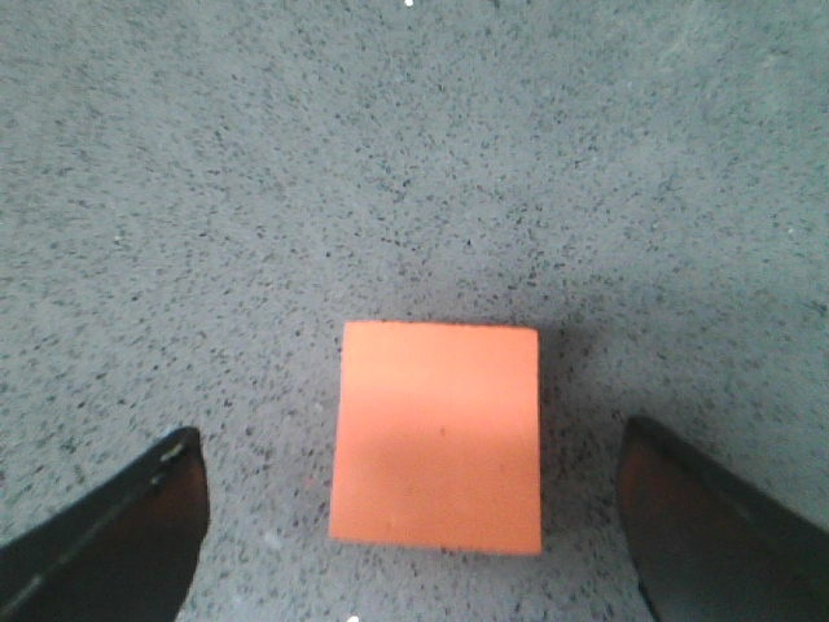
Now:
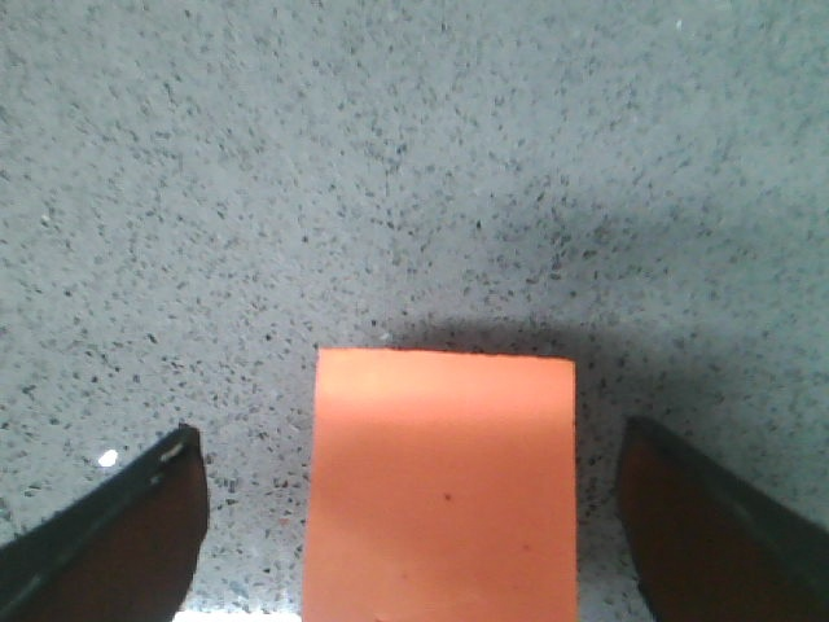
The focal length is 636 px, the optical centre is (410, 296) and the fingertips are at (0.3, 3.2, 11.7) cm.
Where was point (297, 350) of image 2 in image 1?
[321, 344]
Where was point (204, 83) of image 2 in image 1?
[247, 132]
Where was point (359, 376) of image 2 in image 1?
[375, 342]
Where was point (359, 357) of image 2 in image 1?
[375, 327]
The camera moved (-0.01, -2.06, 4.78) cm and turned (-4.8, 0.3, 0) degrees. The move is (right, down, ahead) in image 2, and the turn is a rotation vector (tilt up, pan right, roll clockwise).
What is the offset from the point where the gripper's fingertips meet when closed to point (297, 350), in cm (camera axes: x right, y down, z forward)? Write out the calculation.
Match in image 1: (321, 344)
Lens distortion: small
Corrected for the turn = (321, 344) rotated by (4.8, -0.3, 0) degrees = (318, 291)
Parallax in y = 291 − 350 = -59 px
Pixels from centre = 291 − 296 = -5 px
Depth = (focal length × move down − pixels from centre × move ahead) ÷ parallax = (636 × (-2.06) − (-5) × 4.78) ÷ (-59) = (-1310.16 − (-23.9)) ÷ (-59) = -1286.26 ÷ (-59) = 21.8 cm
Right of the camera = (x − centre x) × depth ÷ focal length = (297 − 410) × 21.8 ÷ 636 = -3.9 cm
Down from the camera = (y − centre y) × depth ÷ focal length = (350 − 296) × 21.8 ÷ 636 = 1.9 cm
From the fingertips = (right, down, depth) − fingertips = (-3.9, 1.9, 21.8) − (0.3, 3.2, 11.7) = (-4.2, -1.3, 10.1) cm
Would closing now pinch that exact spot? no
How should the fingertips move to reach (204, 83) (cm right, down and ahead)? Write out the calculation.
Match in image 1: (247, 132)
Lens distortion: small
Corrected for the turn = (247, 132) rotated by (4.8, -0.3, 0) degrees = (239, 74)
Parallax in x = 239 − 204 = 35 px
Pixels from centre = 239 − 410 = -171 px
Depth = (focal length × move right − pixels from centre × move ahead) ÷ parallax = (636 × (-0.01) − (-171) × 4.78) ÷ 35 = (-6.36 − (-817.38)) ÷ 35 = 811.02 ÷ 35 = 23.2 cm
Right of the camera = (x − centre x) × depth ÷ focal length = (204 − 410) × 23.2 ÷ 636 = -7.5 cm
Down from the camera = (y − centre y) × depth ÷ focal length = (83 − 296) × 23.2 ÷ 636 = -7.8 cm
From the fingertips = (right, down, depth) − fingertips = (-7.5, -7.8, 23.2) − (0.3, 3.2, 11.7) = (-7.8, -11.0, 11.5) cm
Would closing now pinch that exact spot? no
